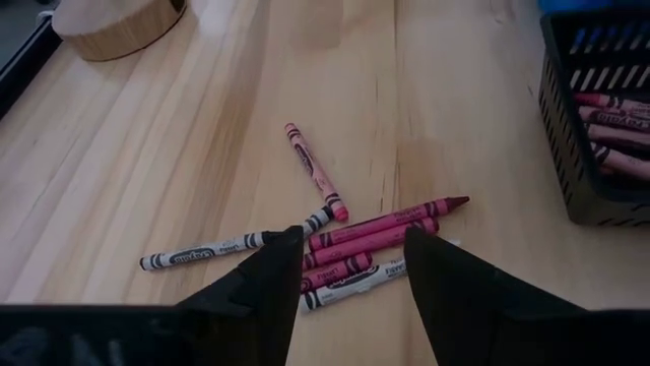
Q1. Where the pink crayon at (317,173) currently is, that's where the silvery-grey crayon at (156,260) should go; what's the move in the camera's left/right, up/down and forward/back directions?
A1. 96 mm to the right / 53 mm up / 11 mm forward

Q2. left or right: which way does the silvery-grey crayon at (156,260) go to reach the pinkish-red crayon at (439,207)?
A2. Right

